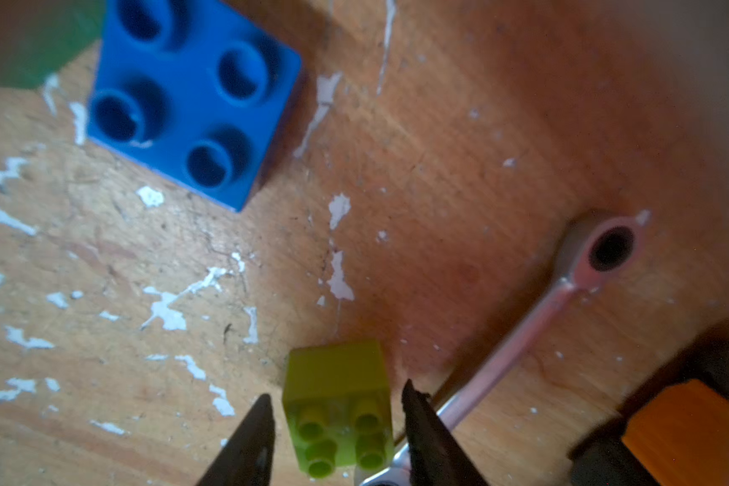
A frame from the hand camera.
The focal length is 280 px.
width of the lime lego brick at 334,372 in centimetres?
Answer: 3.0 cm
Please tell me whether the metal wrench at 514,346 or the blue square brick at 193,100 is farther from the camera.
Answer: the metal wrench
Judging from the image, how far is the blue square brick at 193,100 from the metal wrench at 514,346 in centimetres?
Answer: 10.9 cm
